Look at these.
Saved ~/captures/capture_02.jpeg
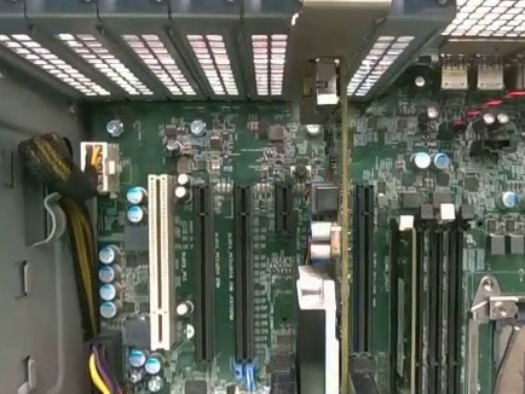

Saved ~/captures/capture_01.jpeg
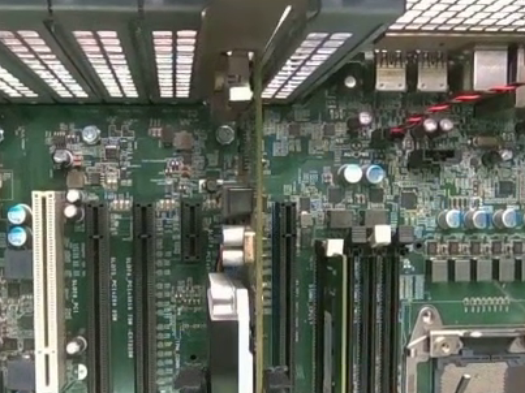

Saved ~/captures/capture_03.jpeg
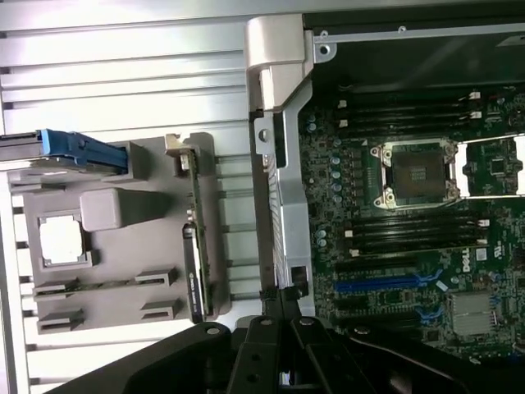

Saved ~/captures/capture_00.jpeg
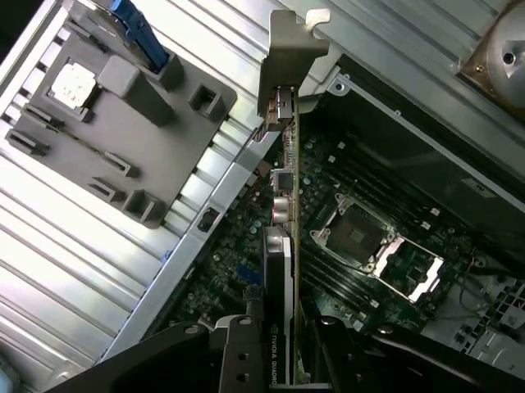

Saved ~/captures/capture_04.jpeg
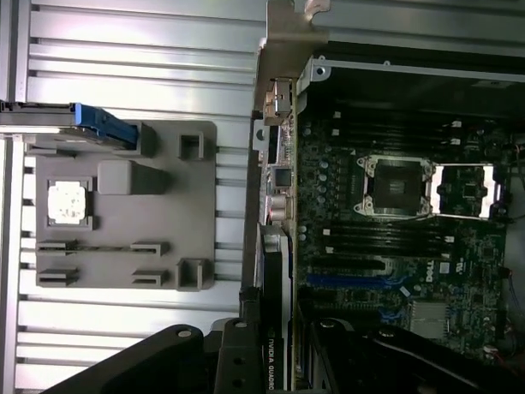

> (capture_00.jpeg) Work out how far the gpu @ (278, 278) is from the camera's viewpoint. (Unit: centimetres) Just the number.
13.8
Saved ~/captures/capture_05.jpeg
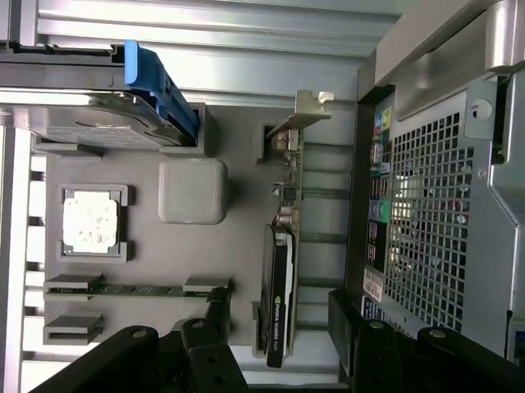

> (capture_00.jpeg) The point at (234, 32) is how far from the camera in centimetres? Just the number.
41.6
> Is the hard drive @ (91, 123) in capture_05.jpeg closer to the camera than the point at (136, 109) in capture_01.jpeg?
Yep.
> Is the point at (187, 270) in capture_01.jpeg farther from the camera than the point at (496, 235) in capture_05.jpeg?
Yep.
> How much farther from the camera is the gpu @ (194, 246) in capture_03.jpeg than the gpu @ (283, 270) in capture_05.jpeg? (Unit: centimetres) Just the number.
8.6
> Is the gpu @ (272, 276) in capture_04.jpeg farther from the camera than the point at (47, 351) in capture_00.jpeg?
Nope.
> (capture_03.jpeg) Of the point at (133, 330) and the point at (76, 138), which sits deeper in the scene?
point at (133, 330)
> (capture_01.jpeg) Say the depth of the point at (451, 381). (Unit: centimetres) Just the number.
24.0
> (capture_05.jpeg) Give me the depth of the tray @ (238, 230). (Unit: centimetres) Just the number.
27.9
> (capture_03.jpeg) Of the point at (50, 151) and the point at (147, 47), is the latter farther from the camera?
Yep.
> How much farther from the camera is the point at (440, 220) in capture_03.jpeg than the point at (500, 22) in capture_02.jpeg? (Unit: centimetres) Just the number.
16.2
